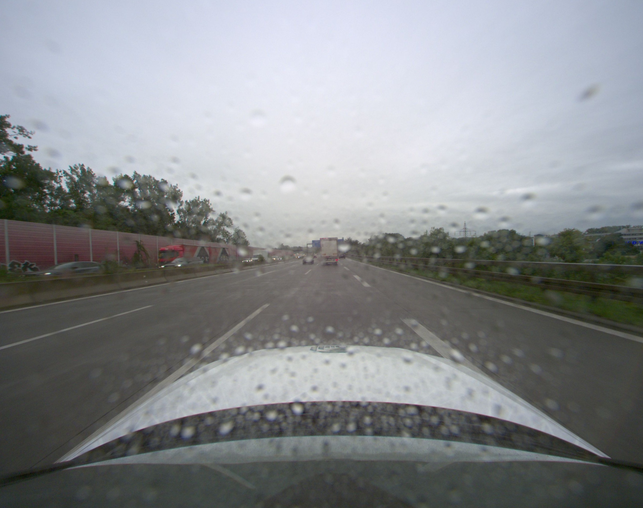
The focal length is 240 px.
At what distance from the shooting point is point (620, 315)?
4.74m

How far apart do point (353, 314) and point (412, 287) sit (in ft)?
17.7

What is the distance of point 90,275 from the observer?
1315cm

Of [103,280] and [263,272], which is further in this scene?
[263,272]

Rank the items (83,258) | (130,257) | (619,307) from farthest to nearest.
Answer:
(130,257)
(83,258)
(619,307)

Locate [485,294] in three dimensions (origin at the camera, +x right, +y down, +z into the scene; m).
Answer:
(5.85, 1.43, 8.52)

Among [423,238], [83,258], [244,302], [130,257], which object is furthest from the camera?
[130,257]

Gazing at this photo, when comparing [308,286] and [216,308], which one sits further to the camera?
[308,286]

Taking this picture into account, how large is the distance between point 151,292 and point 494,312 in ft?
43.6

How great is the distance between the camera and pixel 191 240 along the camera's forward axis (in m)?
55.5

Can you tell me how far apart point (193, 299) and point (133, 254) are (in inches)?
1538

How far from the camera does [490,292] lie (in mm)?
8408

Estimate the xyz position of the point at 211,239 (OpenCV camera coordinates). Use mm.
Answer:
(-33097, -4364, 74780)

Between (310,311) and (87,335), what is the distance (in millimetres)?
4740

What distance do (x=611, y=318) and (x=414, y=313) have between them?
3.82 m

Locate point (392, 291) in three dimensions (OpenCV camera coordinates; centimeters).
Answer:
(281, 146, 952)

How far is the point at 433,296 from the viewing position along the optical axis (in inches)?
329

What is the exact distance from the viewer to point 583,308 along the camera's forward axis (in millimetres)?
5470

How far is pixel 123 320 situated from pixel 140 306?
201 cm

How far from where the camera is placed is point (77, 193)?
177 feet

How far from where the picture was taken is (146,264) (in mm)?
41759

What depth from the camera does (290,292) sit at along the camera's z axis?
10184mm

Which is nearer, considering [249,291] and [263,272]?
[249,291]
